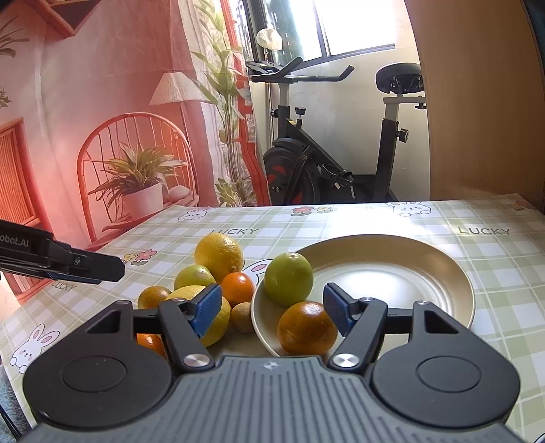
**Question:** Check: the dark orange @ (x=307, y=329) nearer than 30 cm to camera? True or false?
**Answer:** True.

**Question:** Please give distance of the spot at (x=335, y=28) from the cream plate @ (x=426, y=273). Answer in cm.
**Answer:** 149.4

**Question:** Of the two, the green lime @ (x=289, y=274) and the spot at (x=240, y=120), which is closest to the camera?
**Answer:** green lime @ (x=289, y=274)

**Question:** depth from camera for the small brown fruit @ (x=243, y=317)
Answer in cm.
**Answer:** 19.8

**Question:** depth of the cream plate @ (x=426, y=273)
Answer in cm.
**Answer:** 21.0

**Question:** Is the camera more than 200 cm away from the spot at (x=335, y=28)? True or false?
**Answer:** False.

